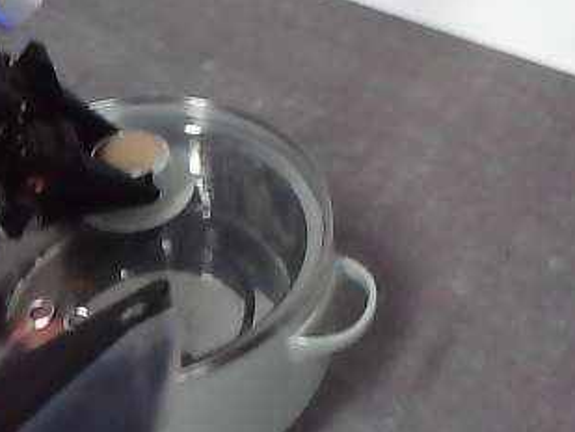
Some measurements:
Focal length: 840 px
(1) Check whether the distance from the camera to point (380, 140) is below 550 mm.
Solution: No
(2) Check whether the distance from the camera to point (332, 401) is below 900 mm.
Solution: Yes
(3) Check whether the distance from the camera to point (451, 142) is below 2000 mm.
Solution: Yes
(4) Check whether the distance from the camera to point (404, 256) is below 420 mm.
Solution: No
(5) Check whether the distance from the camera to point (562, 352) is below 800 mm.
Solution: Yes
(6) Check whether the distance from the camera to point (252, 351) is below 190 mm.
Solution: No
